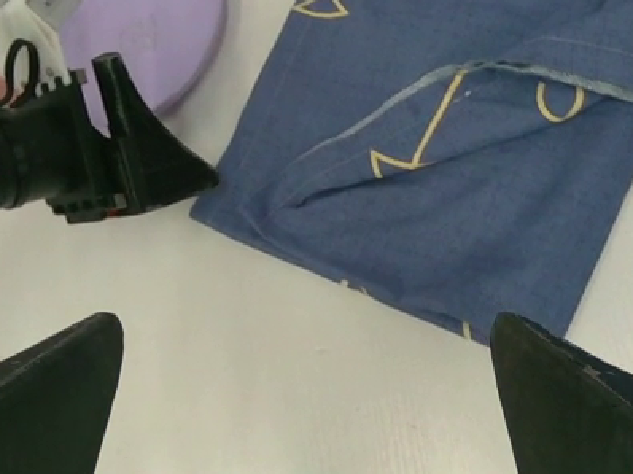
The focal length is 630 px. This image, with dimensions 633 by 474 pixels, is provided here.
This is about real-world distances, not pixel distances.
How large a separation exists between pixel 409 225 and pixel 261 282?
11.6 centimetres

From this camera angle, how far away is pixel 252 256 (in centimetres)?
46.7

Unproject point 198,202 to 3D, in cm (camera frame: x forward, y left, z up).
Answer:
(49.2, 9.3, 2.7)

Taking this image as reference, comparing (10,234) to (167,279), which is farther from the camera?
(10,234)

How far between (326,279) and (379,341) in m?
0.058

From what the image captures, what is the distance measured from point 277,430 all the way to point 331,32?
0.994ft

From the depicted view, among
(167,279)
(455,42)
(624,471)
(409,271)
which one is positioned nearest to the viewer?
(624,471)

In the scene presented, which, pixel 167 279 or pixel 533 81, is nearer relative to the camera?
pixel 533 81

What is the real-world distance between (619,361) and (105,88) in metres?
0.352

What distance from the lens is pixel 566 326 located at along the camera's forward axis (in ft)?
1.233

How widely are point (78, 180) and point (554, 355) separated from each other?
34.5 cm

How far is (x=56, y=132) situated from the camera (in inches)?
14.79

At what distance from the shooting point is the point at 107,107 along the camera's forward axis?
389mm

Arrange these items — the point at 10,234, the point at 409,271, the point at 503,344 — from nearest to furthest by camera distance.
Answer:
the point at 503,344 → the point at 409,271 → the point at 10,234

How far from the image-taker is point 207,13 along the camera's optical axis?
544mm

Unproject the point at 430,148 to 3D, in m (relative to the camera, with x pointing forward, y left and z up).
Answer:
(0.433, -0.079, 0.061)

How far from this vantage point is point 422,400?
397 mm

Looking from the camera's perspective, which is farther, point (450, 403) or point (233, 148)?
point (233, 148)

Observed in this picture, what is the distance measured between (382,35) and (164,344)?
288 mm

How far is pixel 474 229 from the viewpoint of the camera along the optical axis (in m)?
0.410

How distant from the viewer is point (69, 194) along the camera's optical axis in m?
0.405

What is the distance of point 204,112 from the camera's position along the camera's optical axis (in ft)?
1.699

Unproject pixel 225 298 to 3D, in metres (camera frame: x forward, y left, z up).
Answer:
(0.466, 0.068, -0.046)
